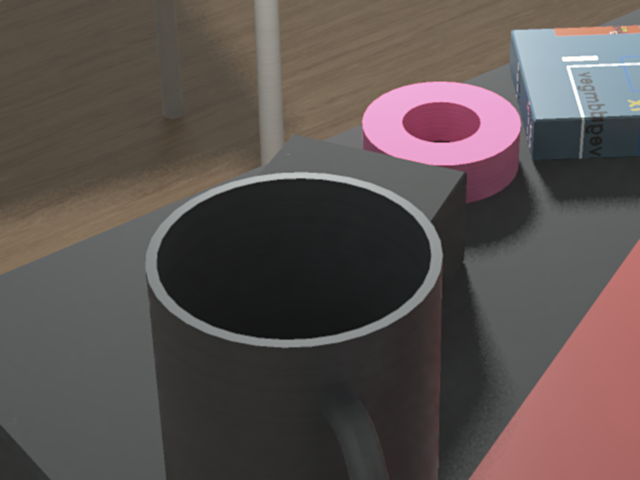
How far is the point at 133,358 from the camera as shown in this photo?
2.100 feet

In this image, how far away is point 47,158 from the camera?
2.386m

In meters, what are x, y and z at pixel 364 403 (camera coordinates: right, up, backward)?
(0.012, -0.044, -0.480)

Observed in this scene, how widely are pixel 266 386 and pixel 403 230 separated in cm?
7.3

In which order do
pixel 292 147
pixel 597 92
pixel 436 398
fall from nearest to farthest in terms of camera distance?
1. pixel 436 398
2. pixel 292 147
3. pixel 597 92

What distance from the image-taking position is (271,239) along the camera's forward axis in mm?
539

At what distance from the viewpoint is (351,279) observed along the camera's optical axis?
544 millimetres

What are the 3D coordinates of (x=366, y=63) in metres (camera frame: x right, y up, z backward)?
(0.067, 0.253, -2.572)

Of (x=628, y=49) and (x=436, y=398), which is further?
(x=628, y=49)

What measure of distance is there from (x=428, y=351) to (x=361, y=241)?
0.054 meters

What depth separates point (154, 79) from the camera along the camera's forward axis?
8.361 ft

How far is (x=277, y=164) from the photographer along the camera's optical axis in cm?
66.6

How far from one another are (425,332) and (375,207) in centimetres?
5.2

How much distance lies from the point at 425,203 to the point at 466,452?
0.317 ft

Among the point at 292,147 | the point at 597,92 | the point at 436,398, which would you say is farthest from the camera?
the point at 597,92

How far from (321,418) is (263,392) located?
18 mm

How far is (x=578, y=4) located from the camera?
8.863ft

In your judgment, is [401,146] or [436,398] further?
[401,146]

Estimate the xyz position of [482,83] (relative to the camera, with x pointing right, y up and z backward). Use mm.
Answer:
(72, 69, -791)

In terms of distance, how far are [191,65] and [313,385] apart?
7.005 feet

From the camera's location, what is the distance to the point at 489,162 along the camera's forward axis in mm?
709

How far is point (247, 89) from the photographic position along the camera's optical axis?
99.21 inches
